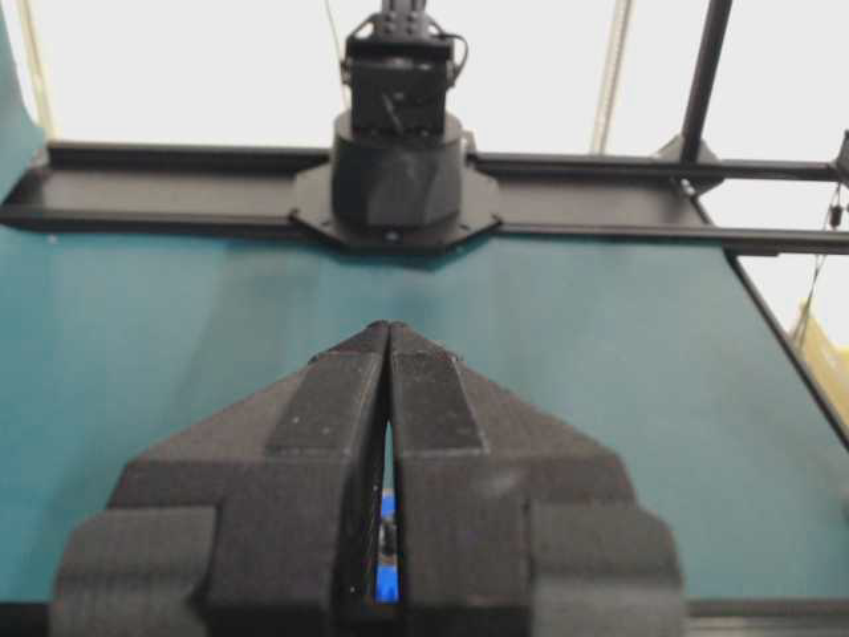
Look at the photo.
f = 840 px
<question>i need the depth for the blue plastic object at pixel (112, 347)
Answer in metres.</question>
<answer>0.644</answer>
